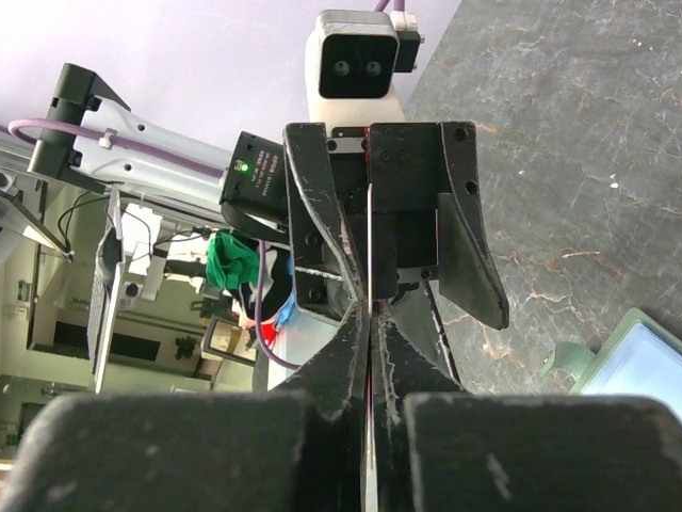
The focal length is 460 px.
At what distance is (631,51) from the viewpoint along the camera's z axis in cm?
32.7

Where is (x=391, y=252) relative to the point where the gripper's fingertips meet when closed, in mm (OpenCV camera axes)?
(19, -19, 111)

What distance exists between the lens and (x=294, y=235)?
253 mm

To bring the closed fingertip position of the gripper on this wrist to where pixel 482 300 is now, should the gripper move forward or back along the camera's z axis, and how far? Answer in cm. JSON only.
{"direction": "forward", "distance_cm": 6.4}

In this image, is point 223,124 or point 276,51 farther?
point 223,124

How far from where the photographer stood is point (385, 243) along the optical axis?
10.20 inches

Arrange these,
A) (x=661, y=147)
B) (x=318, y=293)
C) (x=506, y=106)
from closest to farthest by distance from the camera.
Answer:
1. (x=318, y=293)
2. (x=661, y=147)
3. (x=506, y=106)

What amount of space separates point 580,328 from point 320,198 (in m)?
0.205

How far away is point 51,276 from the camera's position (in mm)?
4329

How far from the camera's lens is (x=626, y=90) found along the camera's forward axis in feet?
1.054

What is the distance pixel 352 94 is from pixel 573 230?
0.196m

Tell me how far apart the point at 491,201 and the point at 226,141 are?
553 mm

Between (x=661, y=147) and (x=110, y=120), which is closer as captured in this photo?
(x=661, y=147)

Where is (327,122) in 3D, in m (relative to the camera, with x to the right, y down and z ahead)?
(-0.007, -0.076, 0.263)

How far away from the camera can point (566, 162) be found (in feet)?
1.177

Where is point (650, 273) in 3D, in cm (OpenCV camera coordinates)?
(18.8, 1.1, 26.4)

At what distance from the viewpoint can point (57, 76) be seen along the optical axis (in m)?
0.763

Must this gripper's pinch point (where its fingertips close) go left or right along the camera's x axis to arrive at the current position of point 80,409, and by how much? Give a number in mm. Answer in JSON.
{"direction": "left", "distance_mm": 29}

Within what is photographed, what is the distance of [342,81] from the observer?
0.836 feet

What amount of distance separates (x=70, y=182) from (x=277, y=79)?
0.468m

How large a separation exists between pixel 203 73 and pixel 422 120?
1.225 ft

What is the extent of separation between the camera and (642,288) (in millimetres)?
266

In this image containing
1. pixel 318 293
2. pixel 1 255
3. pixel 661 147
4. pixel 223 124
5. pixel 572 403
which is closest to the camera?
pixel 572 403

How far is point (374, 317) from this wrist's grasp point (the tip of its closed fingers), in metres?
0.022

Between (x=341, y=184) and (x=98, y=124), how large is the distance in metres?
0.239

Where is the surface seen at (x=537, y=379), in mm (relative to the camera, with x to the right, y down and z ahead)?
(144, 90, 325)

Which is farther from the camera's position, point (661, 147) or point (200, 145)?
point (200, 145)
